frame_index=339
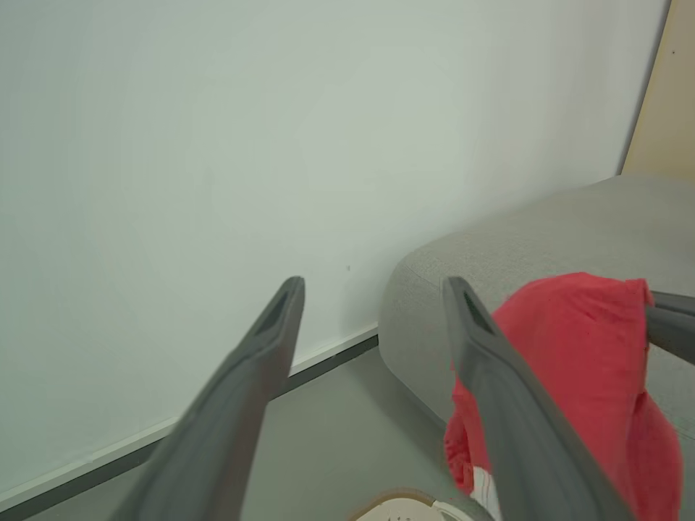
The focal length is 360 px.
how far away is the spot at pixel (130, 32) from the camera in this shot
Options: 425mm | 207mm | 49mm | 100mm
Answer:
425mm
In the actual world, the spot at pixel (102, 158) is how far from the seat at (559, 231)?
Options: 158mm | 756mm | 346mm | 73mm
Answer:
756mm
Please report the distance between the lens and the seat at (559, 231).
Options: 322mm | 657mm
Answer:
657mm
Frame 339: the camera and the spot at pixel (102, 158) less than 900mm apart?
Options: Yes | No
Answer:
Yes
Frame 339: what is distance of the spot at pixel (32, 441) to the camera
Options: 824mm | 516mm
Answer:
516mm
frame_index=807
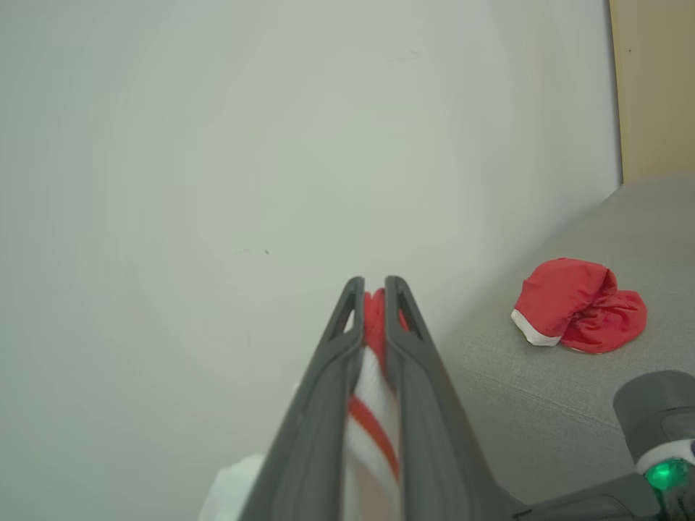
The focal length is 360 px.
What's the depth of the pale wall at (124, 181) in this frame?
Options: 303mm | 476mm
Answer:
476mm
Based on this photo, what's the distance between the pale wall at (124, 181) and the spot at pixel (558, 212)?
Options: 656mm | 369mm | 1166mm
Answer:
1166mm
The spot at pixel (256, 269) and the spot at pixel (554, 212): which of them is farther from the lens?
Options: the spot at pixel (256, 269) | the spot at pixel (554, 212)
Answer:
the spot at pixel (554, 212)
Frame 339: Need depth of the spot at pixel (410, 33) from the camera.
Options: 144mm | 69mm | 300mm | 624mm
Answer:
624mm
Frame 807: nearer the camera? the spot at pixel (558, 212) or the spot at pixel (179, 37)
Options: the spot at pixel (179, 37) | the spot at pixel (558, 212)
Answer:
the spot at pixel (179, 37)
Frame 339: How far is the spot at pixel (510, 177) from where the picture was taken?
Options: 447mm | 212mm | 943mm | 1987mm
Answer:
943mm
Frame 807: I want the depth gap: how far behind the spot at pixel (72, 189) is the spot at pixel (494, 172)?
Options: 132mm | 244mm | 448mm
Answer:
448mm
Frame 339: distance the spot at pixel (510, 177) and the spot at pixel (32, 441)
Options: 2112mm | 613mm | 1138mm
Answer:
1138mm
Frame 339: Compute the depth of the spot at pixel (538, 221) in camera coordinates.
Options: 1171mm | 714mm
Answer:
714mm
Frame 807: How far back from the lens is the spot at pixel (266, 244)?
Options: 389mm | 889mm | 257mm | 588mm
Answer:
588mm
